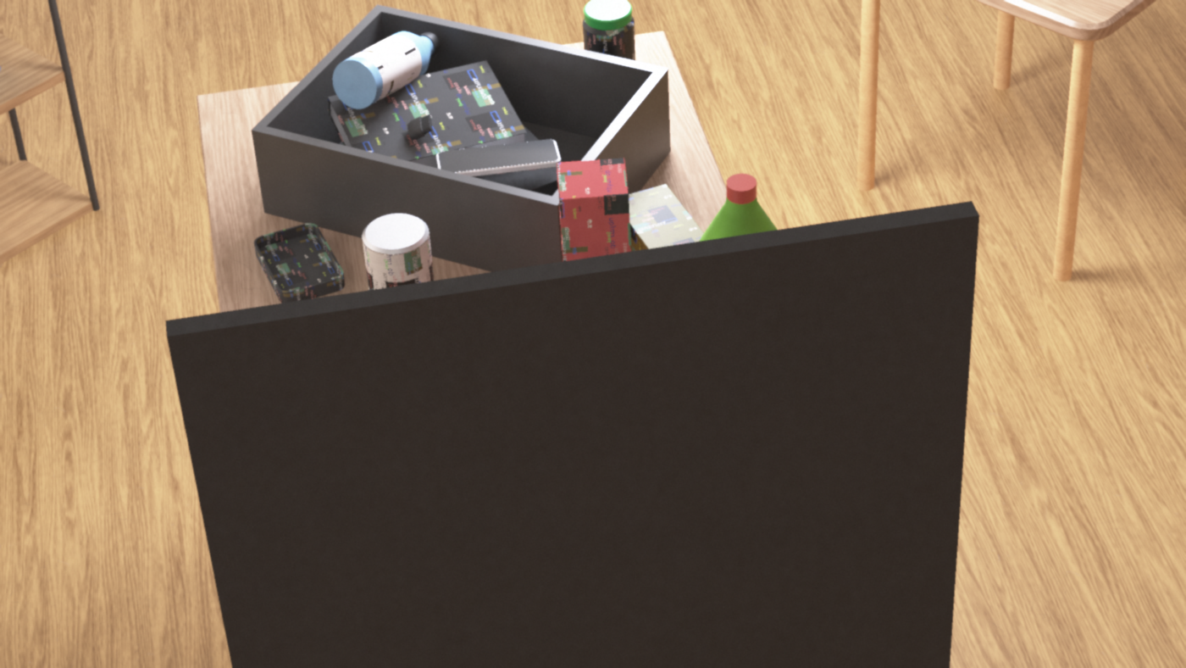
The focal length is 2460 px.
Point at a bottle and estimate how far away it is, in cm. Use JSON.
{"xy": [384, 68], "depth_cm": 290.9}
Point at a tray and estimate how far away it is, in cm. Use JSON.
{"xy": [299, 263], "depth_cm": 286.5}
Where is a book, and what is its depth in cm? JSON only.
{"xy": [451, 108], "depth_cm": 295.1}
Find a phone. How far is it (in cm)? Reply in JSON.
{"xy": [501, 158], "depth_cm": 286.4}
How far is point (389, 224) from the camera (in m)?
2.735
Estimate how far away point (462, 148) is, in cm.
290.8
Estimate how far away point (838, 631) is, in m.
2.188
